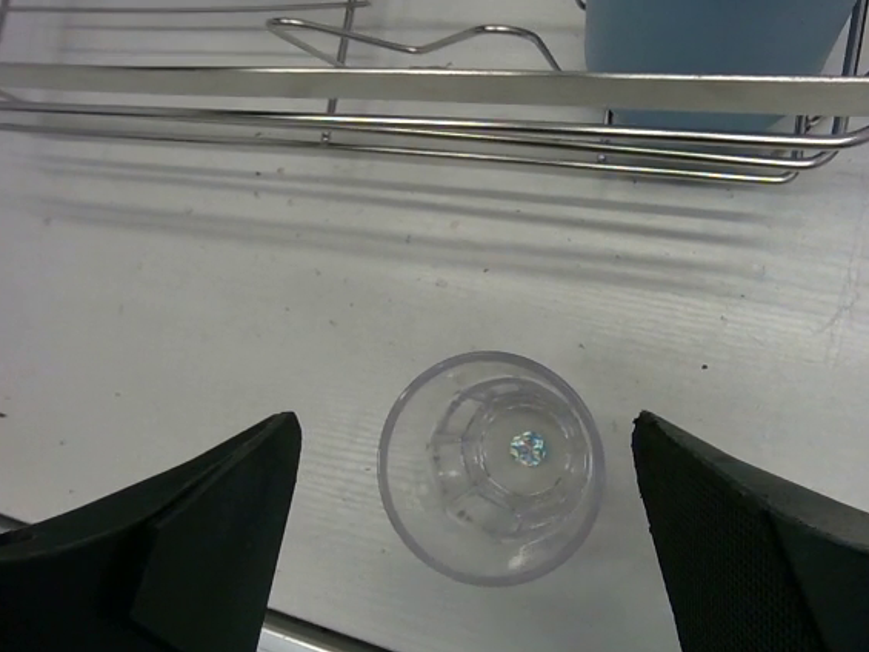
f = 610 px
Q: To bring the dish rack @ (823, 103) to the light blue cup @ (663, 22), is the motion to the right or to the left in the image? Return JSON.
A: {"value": "left"}
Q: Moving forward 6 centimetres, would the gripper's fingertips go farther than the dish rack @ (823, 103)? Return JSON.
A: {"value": true}
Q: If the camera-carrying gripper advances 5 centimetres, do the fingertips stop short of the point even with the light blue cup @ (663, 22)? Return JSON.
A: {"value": true}
